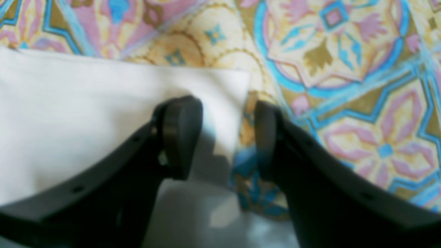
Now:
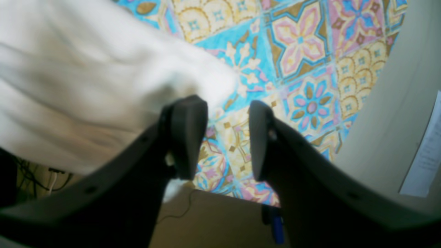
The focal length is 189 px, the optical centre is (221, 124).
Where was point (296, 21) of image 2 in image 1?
[372, 120]
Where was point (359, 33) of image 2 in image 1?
out of view
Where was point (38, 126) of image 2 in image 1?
out of view
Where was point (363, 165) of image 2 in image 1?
out of view
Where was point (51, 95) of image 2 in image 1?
out of view
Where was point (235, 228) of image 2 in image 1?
out of view
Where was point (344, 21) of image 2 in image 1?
out of view
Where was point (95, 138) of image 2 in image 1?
out of view
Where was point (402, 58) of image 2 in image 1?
out of view
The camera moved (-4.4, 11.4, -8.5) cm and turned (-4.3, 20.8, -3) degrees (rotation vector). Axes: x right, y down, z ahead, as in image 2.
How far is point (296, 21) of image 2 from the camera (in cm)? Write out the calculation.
Match in image 1: (372, 120)
Lens distortion: small
With the camera's turn undone = (372, 120) rotated by (4.3, -20.8, 3) degrees = (282, 113)
Disparity in y = 113 - 21 = 92 px
Pixels from centre = 113 - 124 = -11 px
Depth = (focal length * move down - pixels from centre * move ahead) / disparity = (189 * 11.4 - (-11) * (-8.5)) / 92 = (2154.6 - 93.5) / 92 = 2061.1 / 92 = 22.4 cm
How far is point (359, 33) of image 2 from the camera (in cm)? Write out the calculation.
Match in image 1: out of view, so can't triangulate
Depth ≈ 25.1 cm
